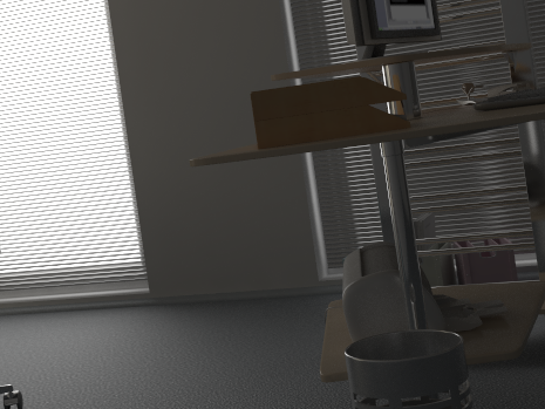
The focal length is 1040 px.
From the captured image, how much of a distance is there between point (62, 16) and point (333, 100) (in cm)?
308

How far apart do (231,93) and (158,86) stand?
0.35 m

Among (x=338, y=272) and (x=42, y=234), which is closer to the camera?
(x=338, y=272)

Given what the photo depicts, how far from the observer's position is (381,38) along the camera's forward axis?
272cm

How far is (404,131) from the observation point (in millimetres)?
1965

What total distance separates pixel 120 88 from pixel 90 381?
1.65 meters

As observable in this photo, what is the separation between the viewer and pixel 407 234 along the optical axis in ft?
6.78

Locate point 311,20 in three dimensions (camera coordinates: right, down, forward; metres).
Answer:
(0.16, -0.77, 4.33)

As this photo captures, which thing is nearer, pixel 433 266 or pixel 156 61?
pixel 433 266

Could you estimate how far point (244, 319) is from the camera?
4100mm

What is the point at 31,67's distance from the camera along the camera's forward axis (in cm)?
482

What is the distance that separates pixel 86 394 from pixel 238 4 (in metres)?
1.85

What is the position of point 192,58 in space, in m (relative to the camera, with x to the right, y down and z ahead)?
(-0.35, -0.64, 4.46)

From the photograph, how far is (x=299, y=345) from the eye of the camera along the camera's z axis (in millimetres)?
3556

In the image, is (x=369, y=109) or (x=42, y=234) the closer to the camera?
(x=369, y=109)

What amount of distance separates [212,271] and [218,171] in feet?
1.44

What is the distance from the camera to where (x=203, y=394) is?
3.11 meters

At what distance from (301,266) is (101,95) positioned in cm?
121

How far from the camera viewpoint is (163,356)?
3.66 m

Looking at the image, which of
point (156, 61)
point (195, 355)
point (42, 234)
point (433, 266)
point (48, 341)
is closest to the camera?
point (195, 355)

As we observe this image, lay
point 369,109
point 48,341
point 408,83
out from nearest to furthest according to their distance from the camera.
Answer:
point 369,109 < point 408,83 < point 48,341

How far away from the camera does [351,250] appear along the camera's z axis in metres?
4.42

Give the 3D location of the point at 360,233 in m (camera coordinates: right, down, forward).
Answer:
(0.37, 0.12, 4.40)
